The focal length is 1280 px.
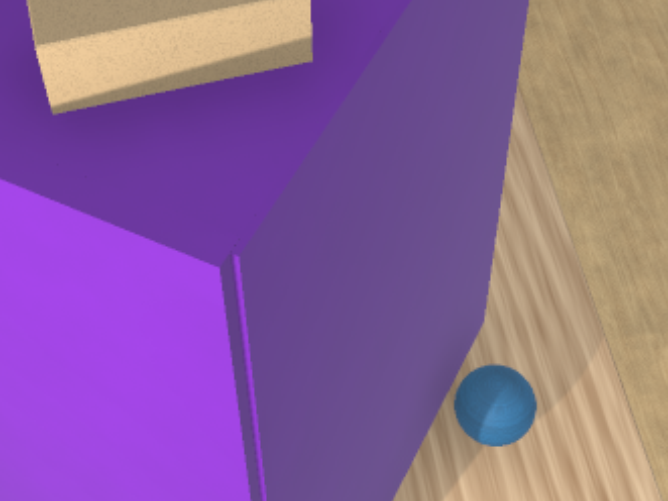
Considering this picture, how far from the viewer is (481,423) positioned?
0.896 m

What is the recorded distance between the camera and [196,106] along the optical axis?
1.624 feet

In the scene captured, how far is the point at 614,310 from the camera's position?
1.994 meters

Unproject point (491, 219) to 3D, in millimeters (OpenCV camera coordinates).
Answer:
(106, -21, 871)

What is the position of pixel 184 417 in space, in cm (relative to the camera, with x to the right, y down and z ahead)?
(-6.4, 7.2, 55.4)

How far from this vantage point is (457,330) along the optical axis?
0.901 meters

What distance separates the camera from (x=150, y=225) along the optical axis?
1.505 ft

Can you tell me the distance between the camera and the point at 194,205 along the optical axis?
1.525 feet

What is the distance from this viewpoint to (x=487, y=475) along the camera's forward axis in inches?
36.18

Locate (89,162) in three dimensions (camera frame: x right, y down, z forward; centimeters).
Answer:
(-9.2, -3.3, 47.8)

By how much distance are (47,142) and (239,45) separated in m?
0.082

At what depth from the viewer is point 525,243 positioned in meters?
1.044

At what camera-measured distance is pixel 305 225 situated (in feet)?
1.664
